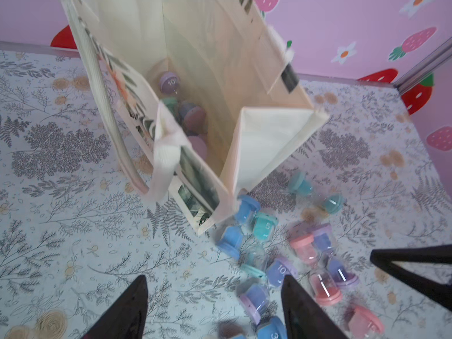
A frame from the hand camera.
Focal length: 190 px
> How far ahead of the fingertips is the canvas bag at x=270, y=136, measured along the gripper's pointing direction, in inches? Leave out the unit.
3.6
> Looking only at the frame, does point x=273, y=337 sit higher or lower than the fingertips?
lower
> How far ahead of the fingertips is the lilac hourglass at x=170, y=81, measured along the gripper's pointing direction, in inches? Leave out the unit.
13.0
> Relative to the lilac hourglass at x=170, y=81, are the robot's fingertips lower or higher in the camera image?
lower
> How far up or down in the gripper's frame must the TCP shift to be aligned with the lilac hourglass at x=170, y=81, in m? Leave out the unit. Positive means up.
0.066
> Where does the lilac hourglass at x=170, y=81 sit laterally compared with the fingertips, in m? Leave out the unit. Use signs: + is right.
-0.087
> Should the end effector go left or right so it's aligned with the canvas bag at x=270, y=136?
right
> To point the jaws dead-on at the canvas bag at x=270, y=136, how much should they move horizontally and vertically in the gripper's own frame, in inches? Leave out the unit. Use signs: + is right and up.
1.8, 1.6
